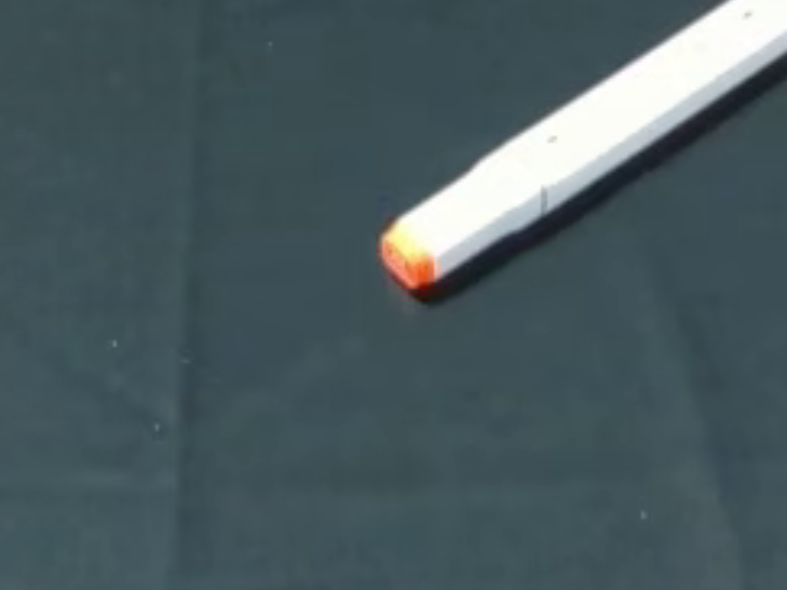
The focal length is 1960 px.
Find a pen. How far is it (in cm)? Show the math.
Location: (639, 105)
Edges: (617, 72), (662, 139)
Size in pixels = sqrt((662 - 617)^2 + (139 - 72)^2) = 81 px
Actual size: about 1.9 cm
Distance = focal length * actual size / size in pixels = 1960 * 1.9 / 81 = 46.0 cm
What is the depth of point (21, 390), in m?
0.422
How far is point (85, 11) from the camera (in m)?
0.482
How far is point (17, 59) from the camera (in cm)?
47.3
